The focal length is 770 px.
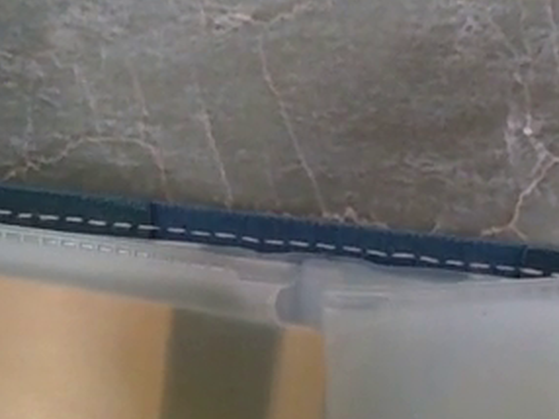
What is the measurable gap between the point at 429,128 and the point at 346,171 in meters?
0.011

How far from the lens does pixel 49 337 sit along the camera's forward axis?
0.099 meters

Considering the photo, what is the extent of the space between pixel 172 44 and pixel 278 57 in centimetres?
1.3

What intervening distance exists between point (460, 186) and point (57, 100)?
0.164ft

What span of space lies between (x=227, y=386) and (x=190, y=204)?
2.3 cm

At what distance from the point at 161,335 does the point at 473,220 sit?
0.134ft

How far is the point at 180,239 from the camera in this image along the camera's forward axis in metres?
0.096

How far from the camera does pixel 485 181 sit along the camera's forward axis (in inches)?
3.46

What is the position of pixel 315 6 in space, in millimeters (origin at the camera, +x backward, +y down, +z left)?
(-90, -23, -4)

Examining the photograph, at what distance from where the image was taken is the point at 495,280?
0.287 ft

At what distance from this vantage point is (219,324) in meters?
0.094

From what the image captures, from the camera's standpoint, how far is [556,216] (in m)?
0.087

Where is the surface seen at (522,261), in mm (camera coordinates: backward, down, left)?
(-88, 6, -29)

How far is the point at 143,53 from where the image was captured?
0.095m

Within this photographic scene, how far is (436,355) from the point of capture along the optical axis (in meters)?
0.088

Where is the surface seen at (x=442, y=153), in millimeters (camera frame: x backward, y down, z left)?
(-89, -6, -19)

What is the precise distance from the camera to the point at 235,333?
0.308ft
